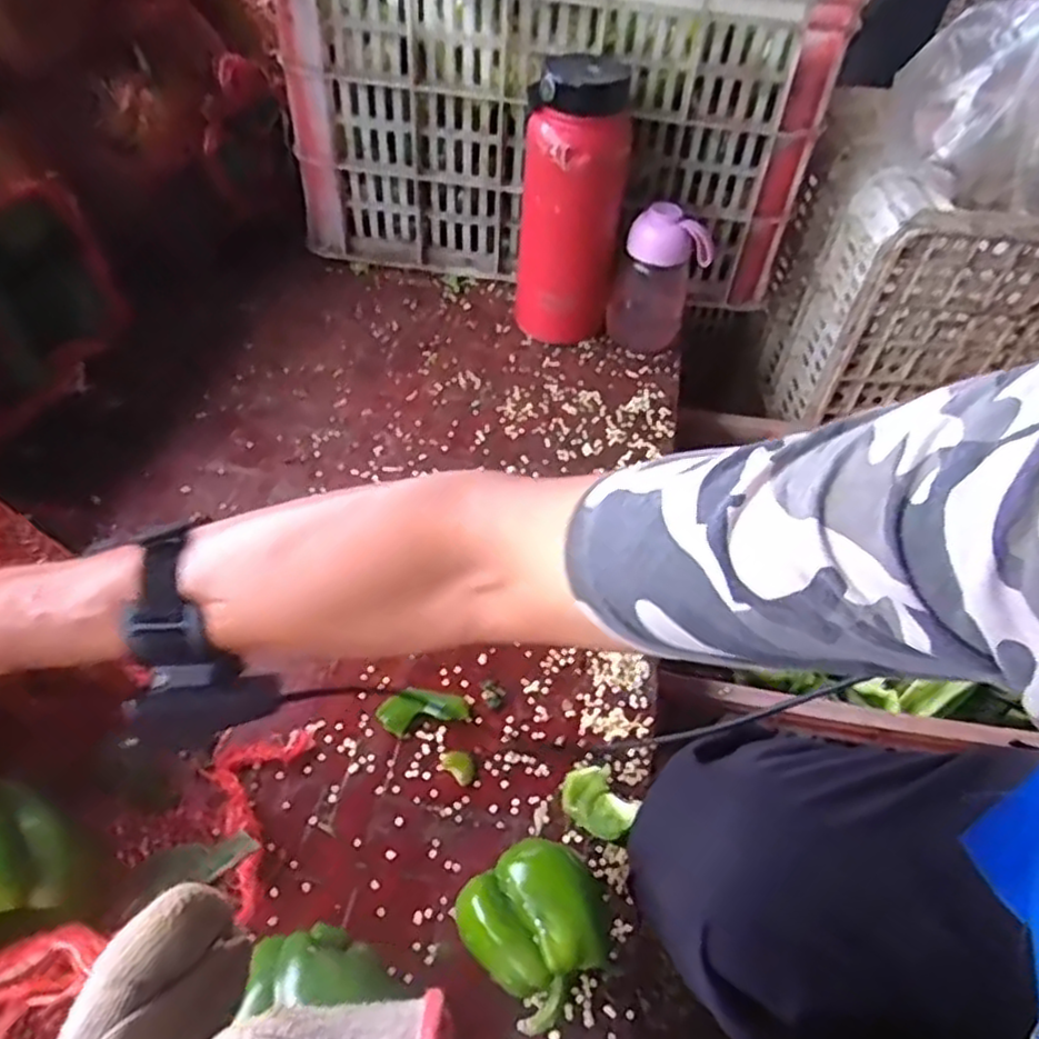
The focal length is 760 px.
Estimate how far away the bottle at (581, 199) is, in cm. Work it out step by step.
Endpoints: (584, 54), (564, 345)
Real size: about 26.2 cm
Apparent size = sqrt((584 - 564)^2 + (345 - 54)^2) = 292 px
Depth = focal length * real size / apparent size = 760 * 26.2 / 292 = 68.2 cm
